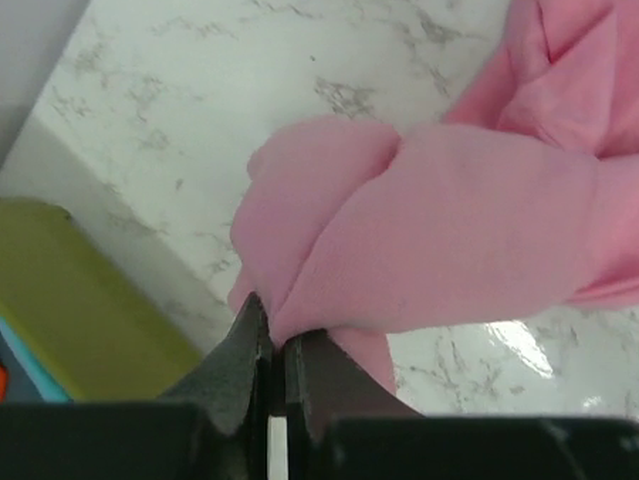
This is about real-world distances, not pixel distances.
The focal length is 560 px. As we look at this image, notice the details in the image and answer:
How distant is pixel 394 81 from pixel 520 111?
0.319ft

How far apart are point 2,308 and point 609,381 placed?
1.361 ft

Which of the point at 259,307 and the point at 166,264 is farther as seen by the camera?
the point at 166,264

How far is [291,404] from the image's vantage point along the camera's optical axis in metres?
0.077

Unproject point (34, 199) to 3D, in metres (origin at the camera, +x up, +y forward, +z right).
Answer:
(0.040, 0.533, -0.282)

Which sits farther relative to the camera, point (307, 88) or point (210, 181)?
point (210, 181)

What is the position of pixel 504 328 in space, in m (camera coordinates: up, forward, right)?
(-0.065, 0.419, 0.136)

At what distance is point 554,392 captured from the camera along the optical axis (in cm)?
41.5

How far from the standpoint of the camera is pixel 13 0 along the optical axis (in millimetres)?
426

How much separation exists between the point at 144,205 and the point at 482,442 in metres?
0.495

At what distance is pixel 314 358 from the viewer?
3.71 inches

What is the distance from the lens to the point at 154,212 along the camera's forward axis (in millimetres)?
495

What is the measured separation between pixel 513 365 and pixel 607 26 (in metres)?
0.241

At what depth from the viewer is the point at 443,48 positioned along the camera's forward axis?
0.404 meters

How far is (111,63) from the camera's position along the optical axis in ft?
1.597

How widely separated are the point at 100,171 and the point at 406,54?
11.56 inches

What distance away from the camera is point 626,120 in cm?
37.2

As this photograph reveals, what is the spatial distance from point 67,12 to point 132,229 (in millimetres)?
203

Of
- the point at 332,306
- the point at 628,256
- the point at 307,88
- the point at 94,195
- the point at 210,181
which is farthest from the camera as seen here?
the point at 94,195

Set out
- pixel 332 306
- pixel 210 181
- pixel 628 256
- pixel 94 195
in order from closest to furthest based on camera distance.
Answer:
1. pixel 332 306
2. pixel 628 256
3. pixel 210 181
4. pixel 94 195

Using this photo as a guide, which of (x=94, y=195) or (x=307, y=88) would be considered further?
(x=94, y=195)

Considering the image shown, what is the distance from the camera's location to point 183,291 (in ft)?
1.629

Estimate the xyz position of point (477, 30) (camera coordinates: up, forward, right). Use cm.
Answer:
(14.8, 39.5, 11.1)
